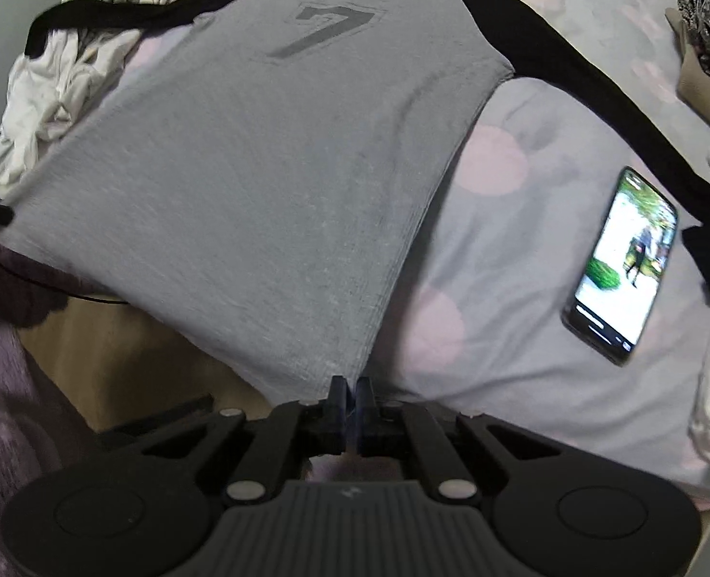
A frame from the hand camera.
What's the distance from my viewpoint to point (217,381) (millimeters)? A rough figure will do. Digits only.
864
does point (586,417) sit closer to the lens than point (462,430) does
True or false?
False
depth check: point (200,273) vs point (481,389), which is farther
point (481,389)
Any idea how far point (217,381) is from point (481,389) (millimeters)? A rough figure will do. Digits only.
783
